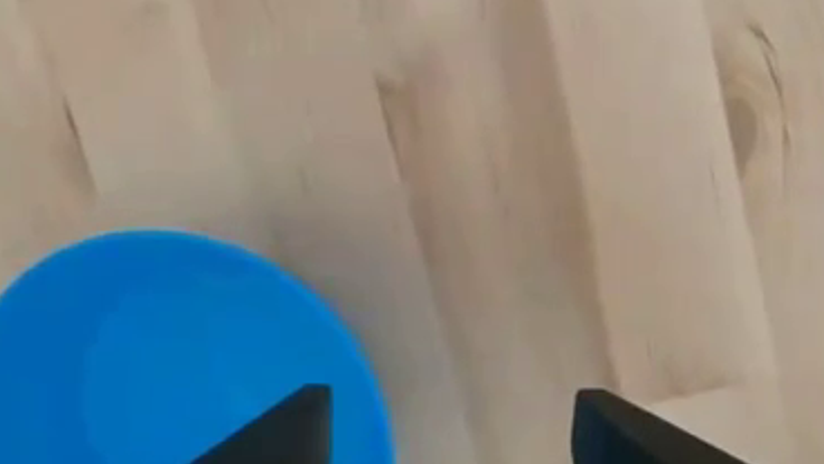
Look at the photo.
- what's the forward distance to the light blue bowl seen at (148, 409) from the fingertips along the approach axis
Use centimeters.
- approx. 11.3 centimetres
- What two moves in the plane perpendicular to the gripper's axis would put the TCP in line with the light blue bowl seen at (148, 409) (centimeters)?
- 9.3 centimetres left, 6.5 centimetres down
